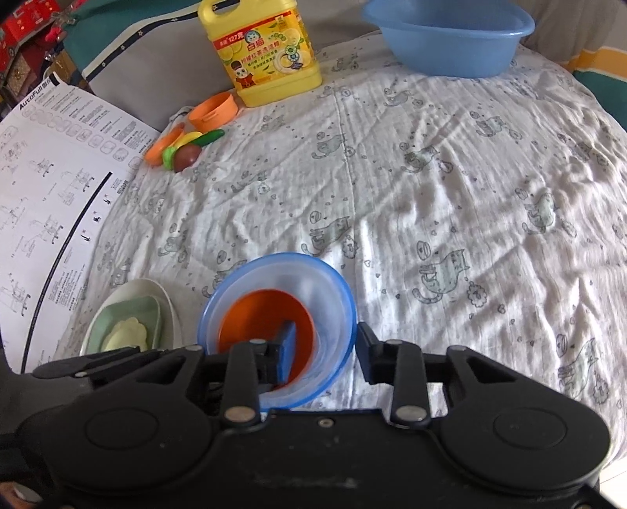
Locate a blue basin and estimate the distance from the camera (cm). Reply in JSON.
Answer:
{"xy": [450, 35], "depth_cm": 25.0}

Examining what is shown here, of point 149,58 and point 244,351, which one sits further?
point 149,58

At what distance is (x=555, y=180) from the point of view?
0.660ft

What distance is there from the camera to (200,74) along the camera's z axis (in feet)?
1.73

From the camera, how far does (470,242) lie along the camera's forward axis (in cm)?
20.5

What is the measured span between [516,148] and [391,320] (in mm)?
222

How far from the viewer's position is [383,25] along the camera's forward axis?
0.957 feet

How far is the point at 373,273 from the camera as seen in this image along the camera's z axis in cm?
21.7

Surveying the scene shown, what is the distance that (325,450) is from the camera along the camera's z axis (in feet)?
0.15

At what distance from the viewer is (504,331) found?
16.3 centimetres

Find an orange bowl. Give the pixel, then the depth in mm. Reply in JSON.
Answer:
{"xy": [250, 313], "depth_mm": 165}

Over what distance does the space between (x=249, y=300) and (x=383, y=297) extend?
95 mm

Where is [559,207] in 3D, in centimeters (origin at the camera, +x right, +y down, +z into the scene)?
(20.2, -4.4, 18.7)

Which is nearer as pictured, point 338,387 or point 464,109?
point 338,387

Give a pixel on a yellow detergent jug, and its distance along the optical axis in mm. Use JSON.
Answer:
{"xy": [262, 51], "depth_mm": 364}

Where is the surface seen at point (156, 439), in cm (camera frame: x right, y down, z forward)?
(-3.3, 3.6, 4.2)

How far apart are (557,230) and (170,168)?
20.79 inches

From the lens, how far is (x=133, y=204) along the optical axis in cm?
42.9

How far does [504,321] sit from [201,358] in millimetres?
180

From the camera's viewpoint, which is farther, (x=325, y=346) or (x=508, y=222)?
(x=508, y=222)

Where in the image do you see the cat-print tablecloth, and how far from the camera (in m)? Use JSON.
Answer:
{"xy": [431, 176], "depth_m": 0.250}
